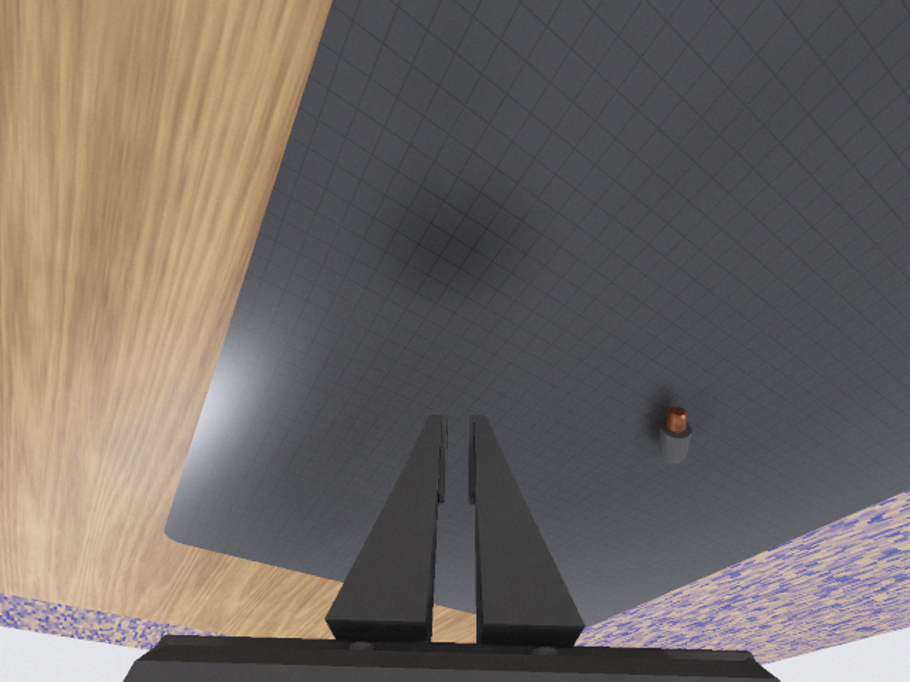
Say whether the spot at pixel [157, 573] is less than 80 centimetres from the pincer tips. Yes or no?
yes
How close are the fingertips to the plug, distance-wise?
14.3 centimetres
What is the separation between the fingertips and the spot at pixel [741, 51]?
15.6 centimetres
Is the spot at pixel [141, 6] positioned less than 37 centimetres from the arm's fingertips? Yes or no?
yes
